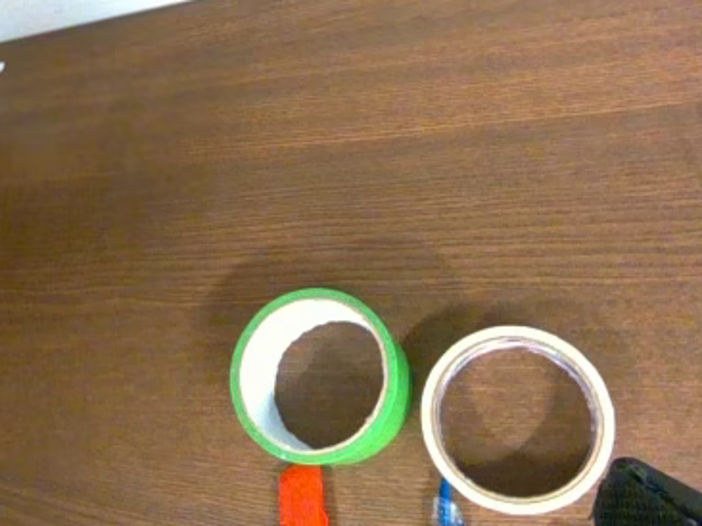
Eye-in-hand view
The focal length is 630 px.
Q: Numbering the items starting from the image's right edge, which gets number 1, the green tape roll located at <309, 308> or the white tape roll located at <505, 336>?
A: The white tape roll.
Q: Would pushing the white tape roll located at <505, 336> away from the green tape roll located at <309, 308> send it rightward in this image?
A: Yes.
